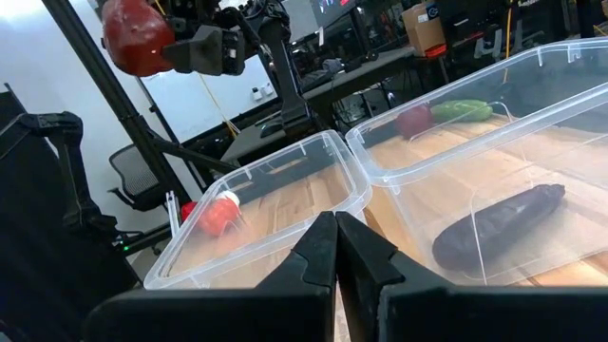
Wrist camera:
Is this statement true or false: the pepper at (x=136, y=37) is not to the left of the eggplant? false
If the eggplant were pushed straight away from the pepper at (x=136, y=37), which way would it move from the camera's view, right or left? right
